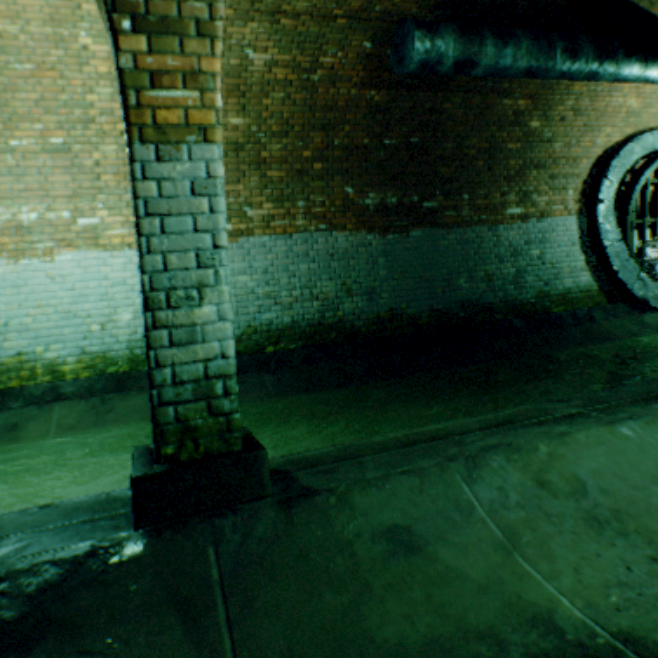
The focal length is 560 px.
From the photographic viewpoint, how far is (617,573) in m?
2.46

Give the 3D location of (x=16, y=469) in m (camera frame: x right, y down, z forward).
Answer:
(-3.03, 1.29, 5.86)

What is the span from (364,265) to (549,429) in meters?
5.26

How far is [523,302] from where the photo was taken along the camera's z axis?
936 cm

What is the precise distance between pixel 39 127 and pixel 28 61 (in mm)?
817

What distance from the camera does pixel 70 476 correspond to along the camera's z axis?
561cm

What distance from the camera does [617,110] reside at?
9.17m

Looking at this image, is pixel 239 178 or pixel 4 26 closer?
pixel 4 26

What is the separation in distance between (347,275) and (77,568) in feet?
20.6

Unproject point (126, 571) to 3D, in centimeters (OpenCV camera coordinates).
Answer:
(-82, 95, 250)

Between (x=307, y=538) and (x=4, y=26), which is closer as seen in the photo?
(x=307, y=538)

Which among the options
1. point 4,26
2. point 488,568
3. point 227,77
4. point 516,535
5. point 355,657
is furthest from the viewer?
point 227,77

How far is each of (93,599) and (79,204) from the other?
592cm

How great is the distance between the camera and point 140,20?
2.62 meters

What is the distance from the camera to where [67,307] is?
23.8 feet

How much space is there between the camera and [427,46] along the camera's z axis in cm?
577

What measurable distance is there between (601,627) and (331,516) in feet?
3.80

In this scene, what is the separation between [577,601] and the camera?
2.33 meters

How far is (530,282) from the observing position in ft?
30.8

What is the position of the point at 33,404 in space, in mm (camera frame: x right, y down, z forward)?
(-3530, 834, 7093)

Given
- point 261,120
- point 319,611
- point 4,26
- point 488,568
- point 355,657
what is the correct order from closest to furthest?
point 355,657 < point 319,611 < point 488,568 < point 4,26 < point 261,120

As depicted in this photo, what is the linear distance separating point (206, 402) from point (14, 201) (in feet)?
18.3

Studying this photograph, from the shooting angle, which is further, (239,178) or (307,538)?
(239,178)
